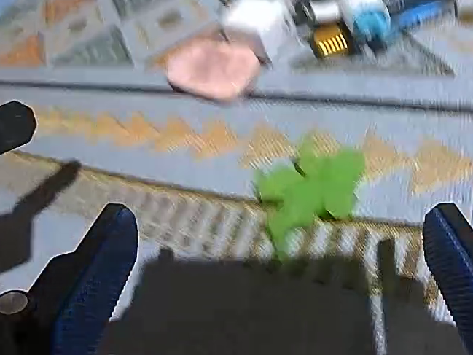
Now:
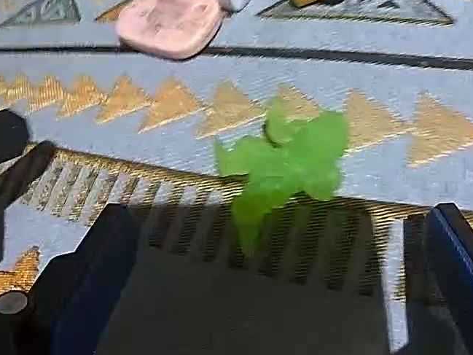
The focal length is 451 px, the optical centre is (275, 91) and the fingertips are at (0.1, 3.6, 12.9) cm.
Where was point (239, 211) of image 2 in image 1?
[273, 227]
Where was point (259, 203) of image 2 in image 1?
[289, 221]
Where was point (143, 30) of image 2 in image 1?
[190, 75]
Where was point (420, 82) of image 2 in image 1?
[423, 124]
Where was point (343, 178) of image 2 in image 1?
[357, 201]
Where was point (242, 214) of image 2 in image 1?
[276, 229]
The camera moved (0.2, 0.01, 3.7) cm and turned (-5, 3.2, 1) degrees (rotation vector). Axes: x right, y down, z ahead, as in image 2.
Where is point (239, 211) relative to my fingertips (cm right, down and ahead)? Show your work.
In image 1: (273, 227)
Lens distortion: too large to triangulate
Depth ≈ 14.4 cm
Right of the camera = (x - centre x) * depth / focal length = (239 - 275) * 14.4 / 451 = -1.1 cm
Down from the camera = (y - centre y) * depth / focal length = (211 - 91) * 14.4 / 451 = 3.8 cm
From the fingertips = (right, down, depth) - fingertips = (-1.1, 3.8, 14.4) - (0.1, 3.6, 12.9) = (-1.2, 0.2, 1.5) cm
Would closing now pinch that exact spot? maybe
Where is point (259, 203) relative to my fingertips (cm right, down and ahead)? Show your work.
In image 1: (289, 221)
Lens distortion: small
Without the rotation = (289, 221) rotated by (5, -3.2, -1) degrees = (266, 179)
Shift in y = 179 - 203 = -24 px
Pixels from centre = 179 - 91 = 88 px
Depth = (focal length * move down - pixels from centre * move ahead) / shift = (451 * 0.01 - 88 * 3.7) / (-24) = (4.51 - 325.6) / (-24) = -321.09 / (-24) = 13.4 cm
Right of the camera = (x - centre x) * depth / focal length = (259 - 275) * 13.4 / 451 = -0.5 cm
Down from the camera = (y - centre y) * depth / focal length = (203 - 91) * 13.4 / 451 = 3.3 cm
From the fingertips = (right, down, depth) - fingertips = (-0.5, 3.3, 13.4) - (0.1, 3.6, 12.9) = (-0.6, -0.3, 0.5) cm
Would closing now pinch that exact spot? maybe
